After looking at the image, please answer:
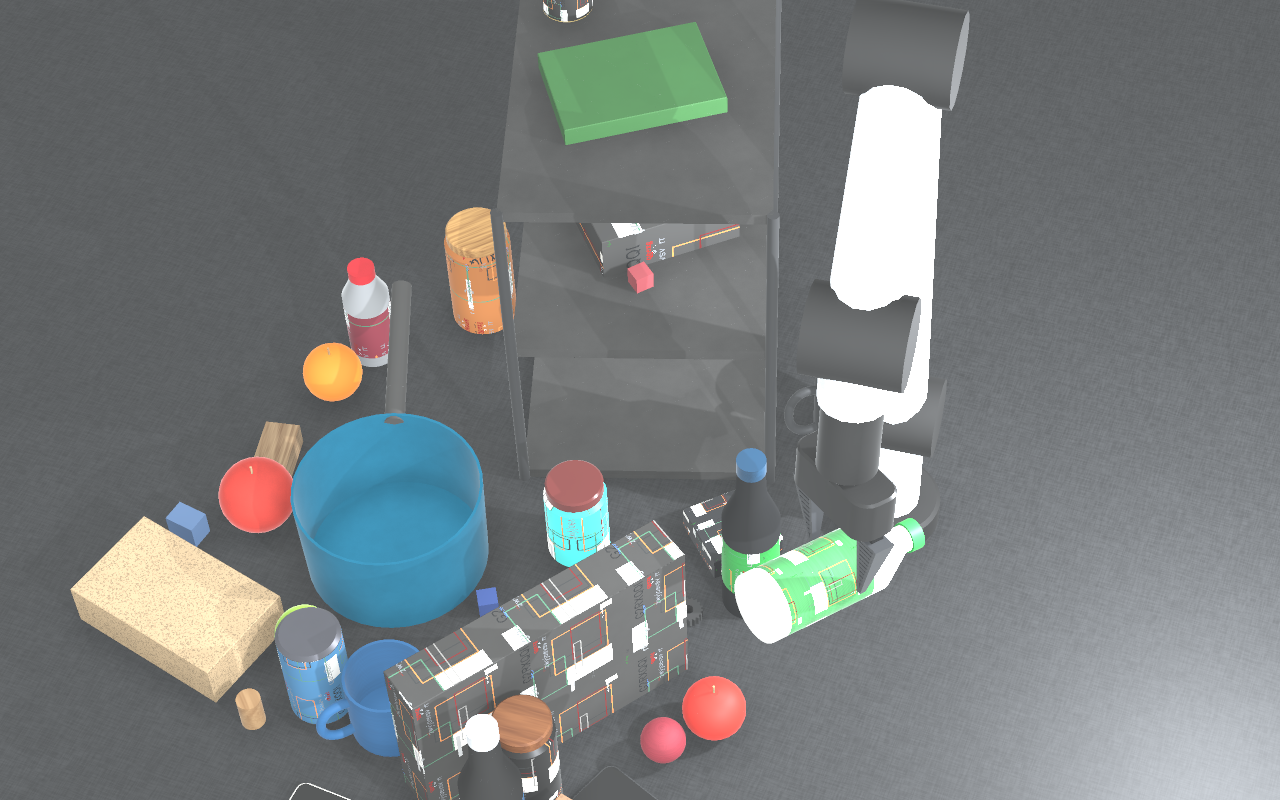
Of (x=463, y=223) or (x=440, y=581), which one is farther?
(x=463, y=223)

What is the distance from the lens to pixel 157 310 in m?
2.909

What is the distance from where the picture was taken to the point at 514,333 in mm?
2547

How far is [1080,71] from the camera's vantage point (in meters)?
3.119

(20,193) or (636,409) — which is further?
(20,193)

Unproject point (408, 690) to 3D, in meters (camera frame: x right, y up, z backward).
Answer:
(-0.216, -0.271, -2.322)

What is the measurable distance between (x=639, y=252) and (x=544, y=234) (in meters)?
0.117

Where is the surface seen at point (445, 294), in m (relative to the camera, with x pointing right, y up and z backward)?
(-0.227, 0.123, -2.911)

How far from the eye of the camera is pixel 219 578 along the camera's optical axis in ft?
8.495

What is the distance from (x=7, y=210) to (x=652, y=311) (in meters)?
0.900

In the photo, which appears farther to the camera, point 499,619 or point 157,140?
point 157,140

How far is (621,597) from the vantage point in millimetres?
2396

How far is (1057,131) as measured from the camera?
3.052 m

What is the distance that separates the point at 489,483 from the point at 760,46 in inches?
22.27

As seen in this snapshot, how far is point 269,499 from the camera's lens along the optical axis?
8.676ft

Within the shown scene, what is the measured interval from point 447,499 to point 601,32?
535 mm

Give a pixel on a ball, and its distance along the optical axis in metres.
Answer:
[663, 740], 2.462 metres

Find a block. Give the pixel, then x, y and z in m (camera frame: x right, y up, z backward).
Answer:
[188, 523], at (-0.484, -0.132, -2.668)

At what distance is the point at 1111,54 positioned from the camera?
10.293 ft
